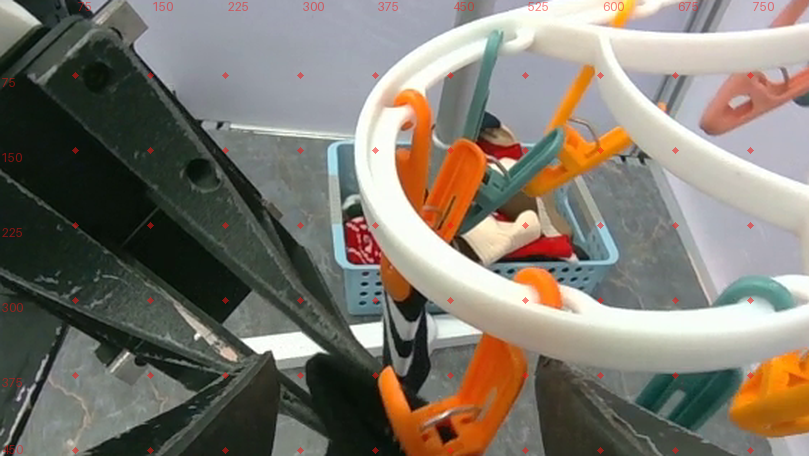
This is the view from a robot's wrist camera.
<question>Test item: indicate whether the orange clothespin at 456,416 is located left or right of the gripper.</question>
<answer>Right</answer>
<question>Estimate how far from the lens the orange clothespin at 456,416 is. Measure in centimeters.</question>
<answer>Around 15.2cm</answer>
